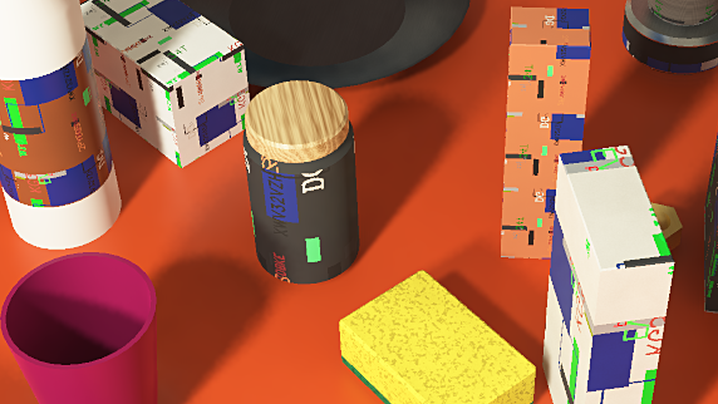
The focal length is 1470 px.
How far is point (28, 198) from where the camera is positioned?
0.974m

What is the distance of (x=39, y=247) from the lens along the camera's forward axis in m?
1.007

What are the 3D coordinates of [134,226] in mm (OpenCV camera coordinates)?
(-155, 17, 1019)

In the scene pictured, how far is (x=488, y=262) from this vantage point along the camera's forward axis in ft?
3.222

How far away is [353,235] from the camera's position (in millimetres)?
963

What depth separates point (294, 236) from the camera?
0.935 m

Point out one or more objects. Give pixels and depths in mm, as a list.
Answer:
- box (166, 69): 1017 mm
- jar (301, 181): 901 mm

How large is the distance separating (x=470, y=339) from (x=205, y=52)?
294 millimetres

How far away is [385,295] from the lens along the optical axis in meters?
0.913

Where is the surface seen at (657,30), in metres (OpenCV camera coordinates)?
(0.223, -0.128, 1.096)

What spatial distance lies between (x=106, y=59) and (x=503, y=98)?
29.4 centimetres

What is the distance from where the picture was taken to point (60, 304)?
869 mm

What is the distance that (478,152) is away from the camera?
105.9 centimetres
